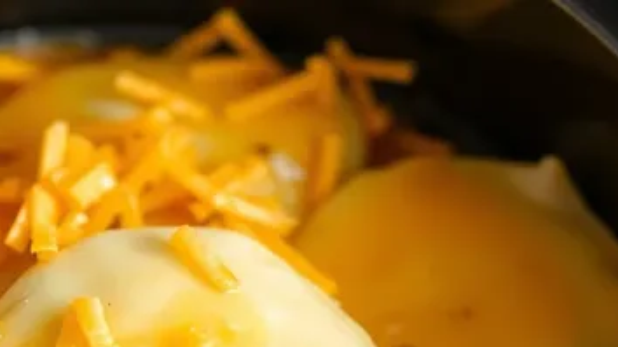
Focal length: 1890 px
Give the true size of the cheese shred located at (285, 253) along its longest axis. 1.9 cm
